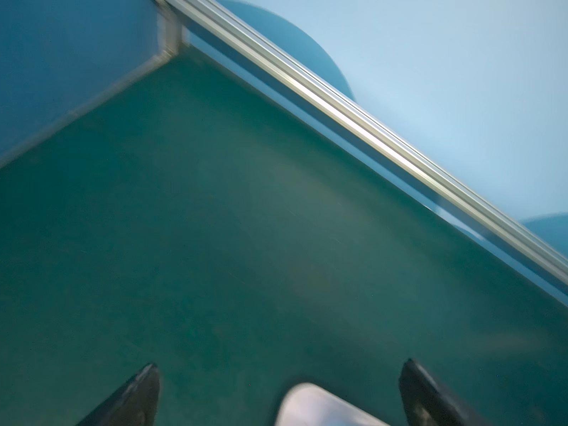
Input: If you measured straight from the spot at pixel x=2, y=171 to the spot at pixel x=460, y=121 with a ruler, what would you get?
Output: 616 mm
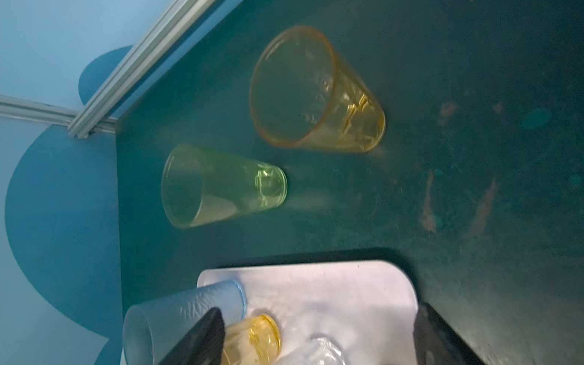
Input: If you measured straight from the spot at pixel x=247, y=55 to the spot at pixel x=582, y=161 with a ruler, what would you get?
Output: 432 mm
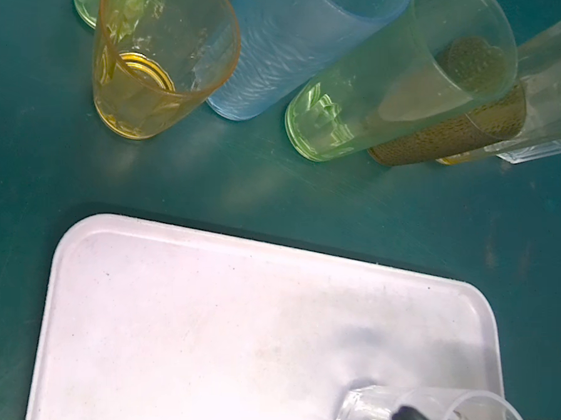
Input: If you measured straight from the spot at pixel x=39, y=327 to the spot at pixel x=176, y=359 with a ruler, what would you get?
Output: 90 mm
